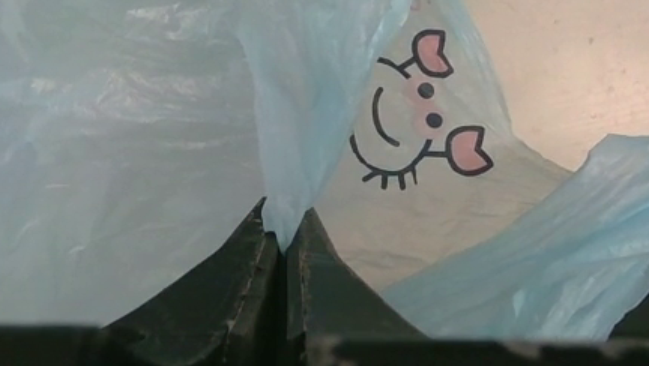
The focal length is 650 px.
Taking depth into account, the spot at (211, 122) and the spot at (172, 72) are 2.7 centimeters apart.
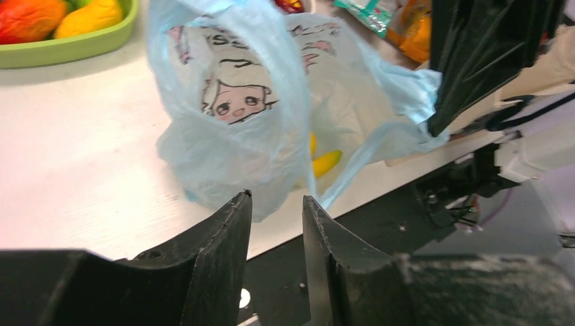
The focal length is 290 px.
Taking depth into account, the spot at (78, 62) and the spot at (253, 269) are 45.1 centimeters apart.
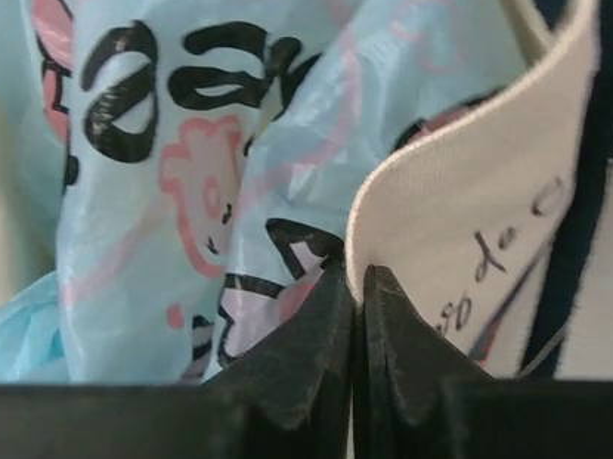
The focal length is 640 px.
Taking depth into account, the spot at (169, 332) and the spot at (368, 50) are 8.2 centimeters apart.
